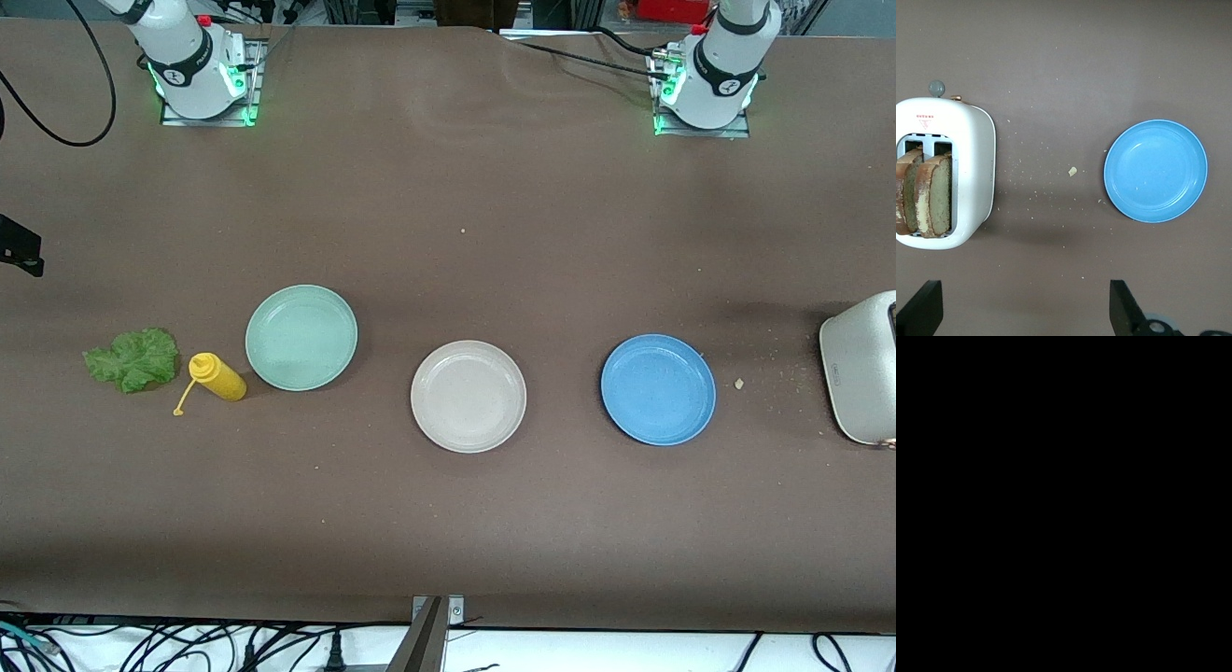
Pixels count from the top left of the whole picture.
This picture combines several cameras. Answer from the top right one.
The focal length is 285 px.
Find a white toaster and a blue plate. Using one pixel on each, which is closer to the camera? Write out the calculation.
White toaster: pixel (973, 174), depth ≈ 41.1 cm
Blue plate: pixel (1156, 171), depth ≈ 55.4 cm
Compare the depths: 41.1 < 55.4
Answer: white toaster
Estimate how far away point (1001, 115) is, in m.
0.547
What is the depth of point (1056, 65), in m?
0.533
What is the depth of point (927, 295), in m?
0.131
